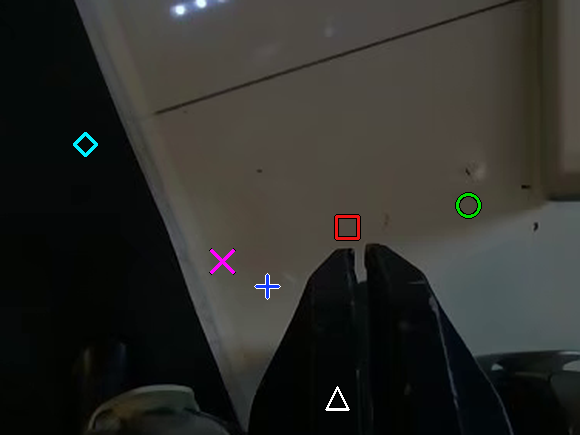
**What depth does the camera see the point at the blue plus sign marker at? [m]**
0.695 metres

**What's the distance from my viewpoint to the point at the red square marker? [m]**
0.733 metres

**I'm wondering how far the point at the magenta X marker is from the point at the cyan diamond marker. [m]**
0.185 metres

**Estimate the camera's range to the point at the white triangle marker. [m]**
0.072 metres

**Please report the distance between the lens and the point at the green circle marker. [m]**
0.789 metres

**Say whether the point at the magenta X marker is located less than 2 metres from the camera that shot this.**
Yes

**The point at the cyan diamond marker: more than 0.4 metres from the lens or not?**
Yes

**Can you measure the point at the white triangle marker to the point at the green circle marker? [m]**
0.752 metres

